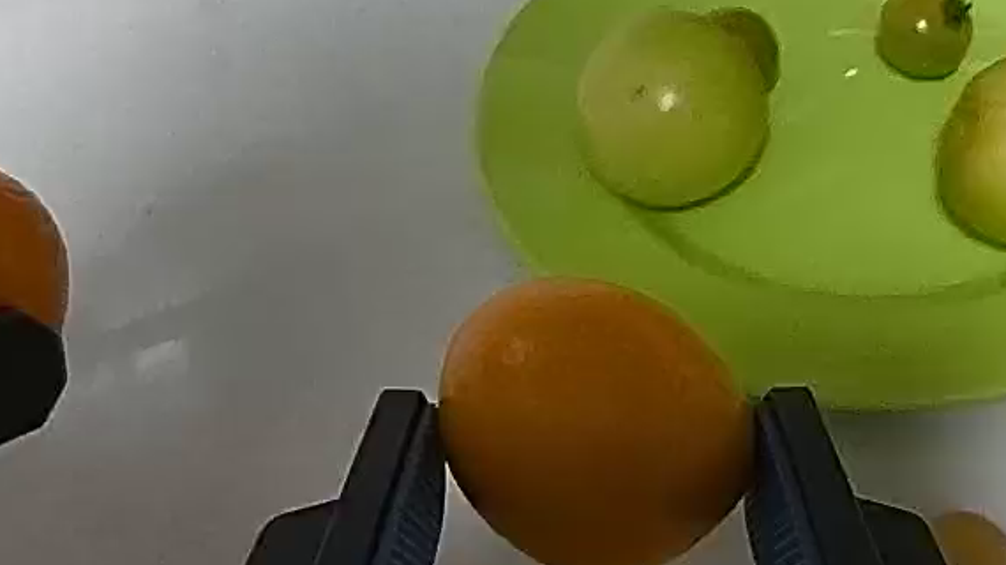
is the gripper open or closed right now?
it's closed around a round orange object, with a finger on each side.

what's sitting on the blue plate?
the plate is green, with roundish yellow-green things on it

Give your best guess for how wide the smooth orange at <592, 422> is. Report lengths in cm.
About 3.5 centimeters

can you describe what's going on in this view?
a dark two-fingered gripper has a round orange object between its fingers, right by the edge of a green plate. there are a few roundish yellow-green things on the plate, and part of another orange object shows at the left edge. everything is on a plain pale grey-white surface.

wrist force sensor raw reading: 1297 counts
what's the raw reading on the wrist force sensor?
the wrist force sensor reads 1297 counts.

